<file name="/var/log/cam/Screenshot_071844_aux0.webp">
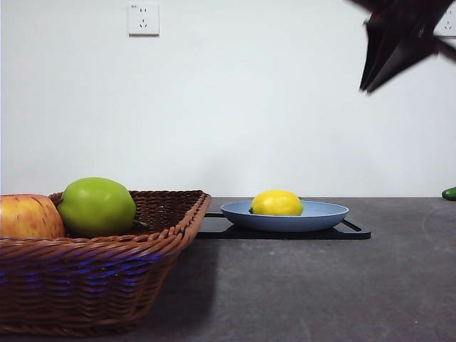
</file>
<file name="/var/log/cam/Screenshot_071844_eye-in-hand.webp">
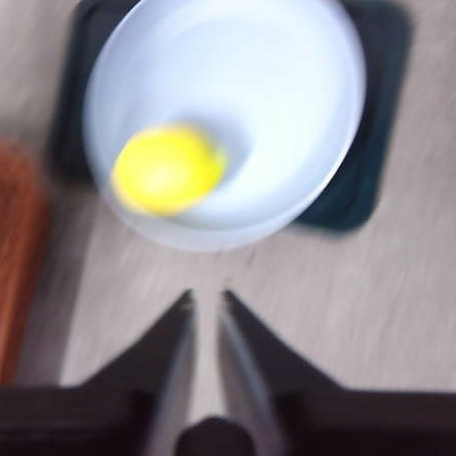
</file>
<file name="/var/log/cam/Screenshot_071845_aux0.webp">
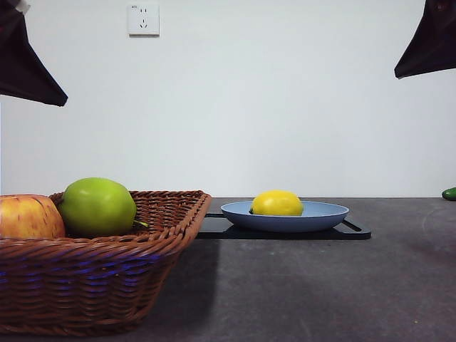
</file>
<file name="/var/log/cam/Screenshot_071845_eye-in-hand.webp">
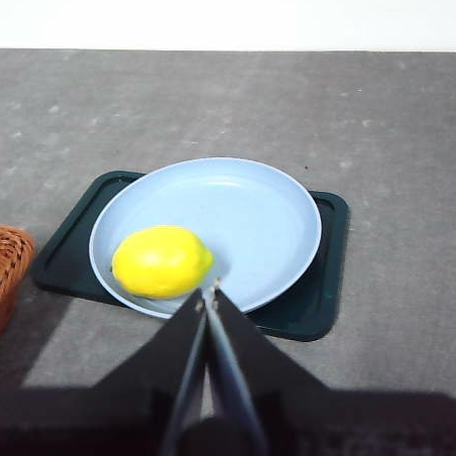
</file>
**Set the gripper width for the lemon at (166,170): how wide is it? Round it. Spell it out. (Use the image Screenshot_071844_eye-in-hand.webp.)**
Seven centimetres.

